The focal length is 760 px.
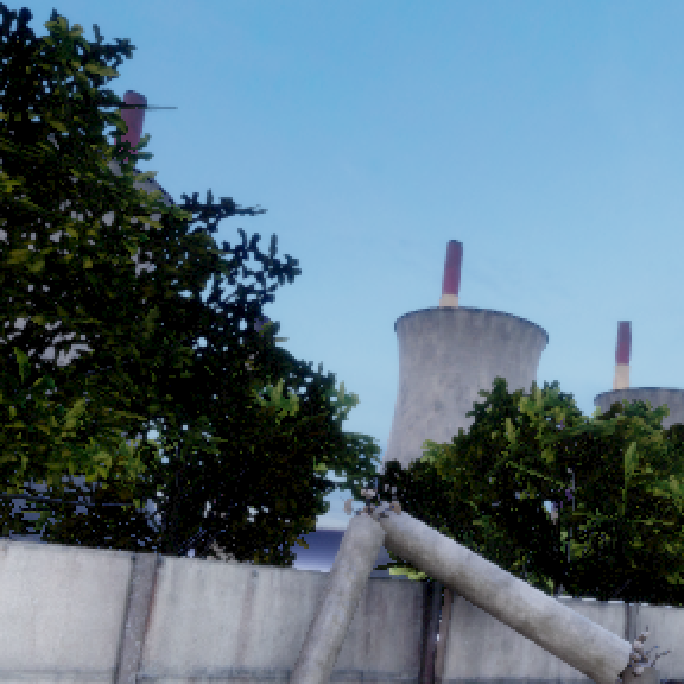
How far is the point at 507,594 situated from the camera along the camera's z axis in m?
7.01

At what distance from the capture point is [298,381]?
1482 cm

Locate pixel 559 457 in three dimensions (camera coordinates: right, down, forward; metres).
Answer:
(3.88, 2.09, 12.87)

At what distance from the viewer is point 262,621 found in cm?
659

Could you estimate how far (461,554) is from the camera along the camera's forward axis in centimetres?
717

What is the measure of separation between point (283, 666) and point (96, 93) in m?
6.25

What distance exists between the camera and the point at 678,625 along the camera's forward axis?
9.14 m

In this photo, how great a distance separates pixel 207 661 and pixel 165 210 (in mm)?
4069

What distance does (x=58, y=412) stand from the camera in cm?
943

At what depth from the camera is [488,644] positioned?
748 centimetres

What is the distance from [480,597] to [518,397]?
596 cm

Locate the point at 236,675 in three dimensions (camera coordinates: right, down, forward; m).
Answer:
(-0.87, 2.88, 6.38)

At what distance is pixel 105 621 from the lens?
20.0ft

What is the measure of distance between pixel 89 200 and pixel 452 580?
199 inches

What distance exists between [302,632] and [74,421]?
349 cm

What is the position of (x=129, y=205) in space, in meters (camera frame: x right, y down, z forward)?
(-1.92, -1.21, 7.77)

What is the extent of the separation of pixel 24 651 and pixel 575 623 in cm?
477

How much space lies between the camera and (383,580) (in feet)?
23.8
